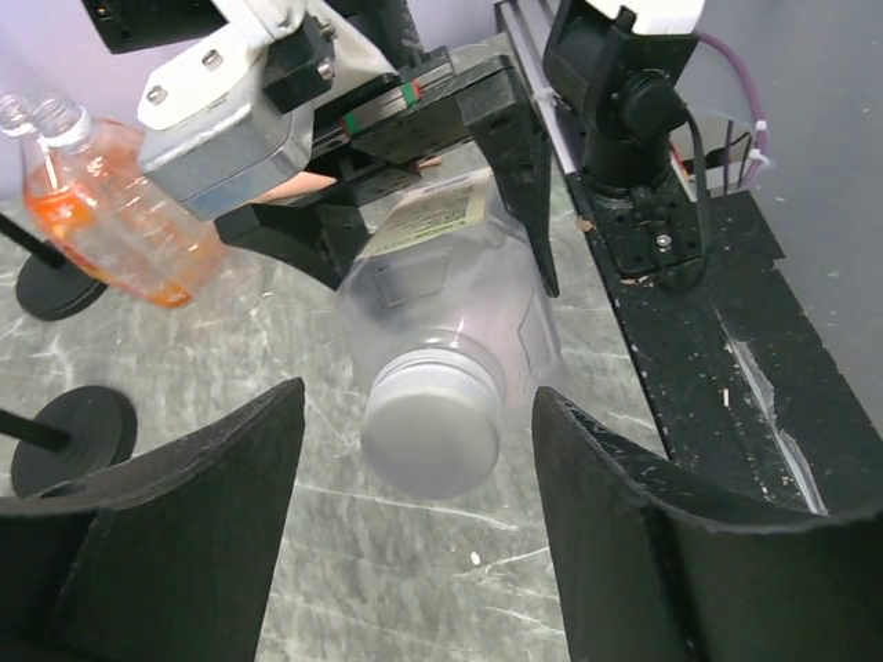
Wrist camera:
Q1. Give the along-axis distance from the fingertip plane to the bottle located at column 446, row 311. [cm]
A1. 3.2 cm.

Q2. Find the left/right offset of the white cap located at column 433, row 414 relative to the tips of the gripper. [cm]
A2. Right 0.4 cm.

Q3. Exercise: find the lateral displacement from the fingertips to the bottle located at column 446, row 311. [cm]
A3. Right 0.8 cm.

